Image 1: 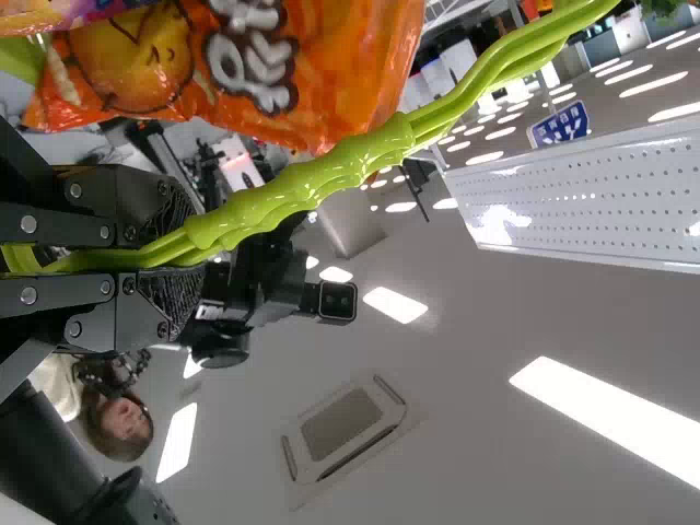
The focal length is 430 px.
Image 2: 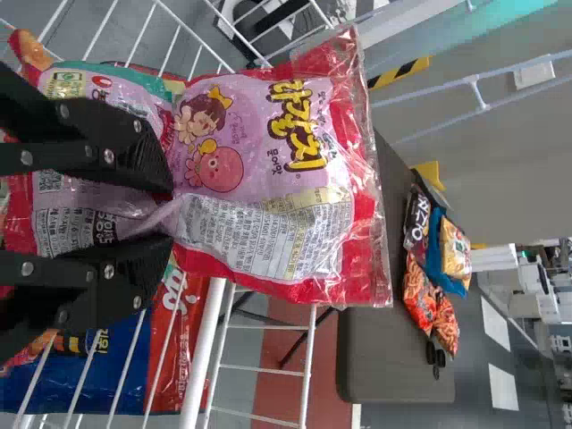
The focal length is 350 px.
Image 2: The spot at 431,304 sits 41.6 inches from the camera.
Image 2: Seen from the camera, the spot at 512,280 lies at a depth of 208.3 inches.
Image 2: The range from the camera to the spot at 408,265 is 40.2 inches.
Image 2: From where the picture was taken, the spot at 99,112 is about 5.1 inches away.
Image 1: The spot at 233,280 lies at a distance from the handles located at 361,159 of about 10.3 inches.
